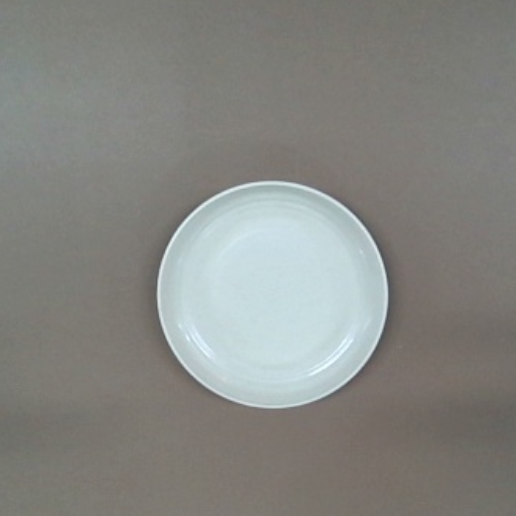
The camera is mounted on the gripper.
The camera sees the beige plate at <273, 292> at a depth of 541 millimeters.
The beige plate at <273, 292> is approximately 201 millimeters in width.
